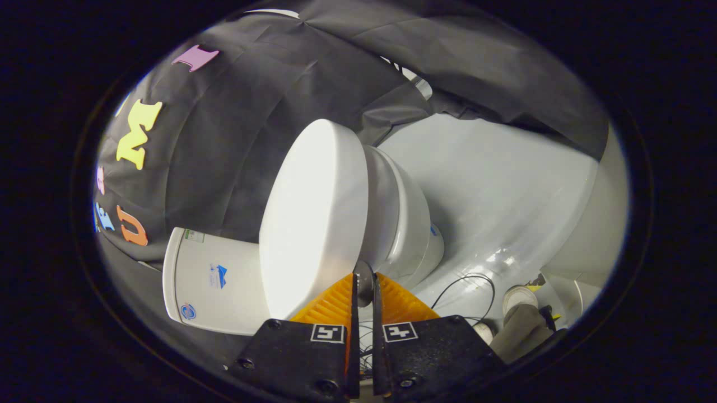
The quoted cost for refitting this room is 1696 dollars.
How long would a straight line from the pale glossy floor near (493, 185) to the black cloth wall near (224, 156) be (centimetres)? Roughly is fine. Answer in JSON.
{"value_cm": 116}
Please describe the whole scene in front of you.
A white toilet-like fixture with a rounded lid stands ahead of my gripper, on a pale, shiny floor. Dark fabric hangs behind it, with colorful letters on the left side. A person's leg and shoe are visible at the lower right.
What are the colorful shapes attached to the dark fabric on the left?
Decorative letters.
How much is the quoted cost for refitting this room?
The quoted cost is 1696 dollars.
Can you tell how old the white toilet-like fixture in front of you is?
No, I can't tell its age from this photo.
